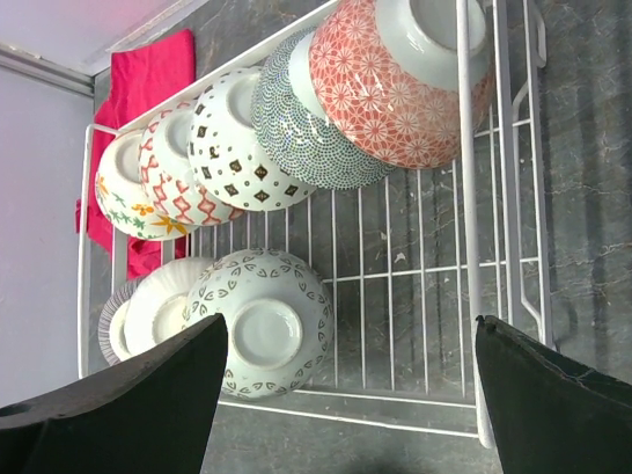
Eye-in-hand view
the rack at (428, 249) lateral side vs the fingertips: right
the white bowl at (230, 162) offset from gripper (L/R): 8.6 cm to the left
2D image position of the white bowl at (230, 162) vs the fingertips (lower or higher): higher
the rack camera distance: 35.8 cm
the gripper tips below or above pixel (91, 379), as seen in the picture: above
